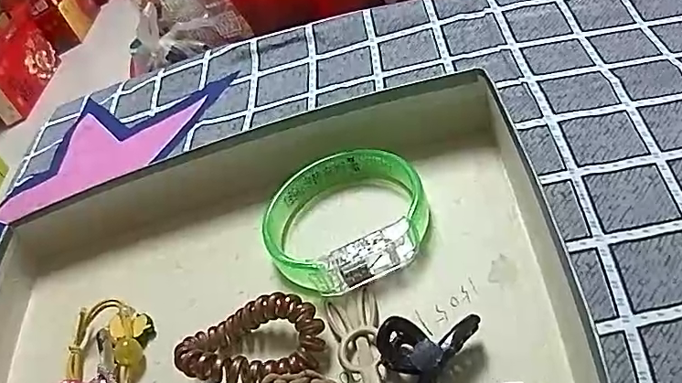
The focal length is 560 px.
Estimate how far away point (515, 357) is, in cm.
19.4
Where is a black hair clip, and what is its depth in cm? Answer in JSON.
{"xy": [403, 345], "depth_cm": 19.5}
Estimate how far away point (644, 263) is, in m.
0.200
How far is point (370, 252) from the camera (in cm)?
22.5
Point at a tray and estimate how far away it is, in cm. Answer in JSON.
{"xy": [169, 238], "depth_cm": 28.7}
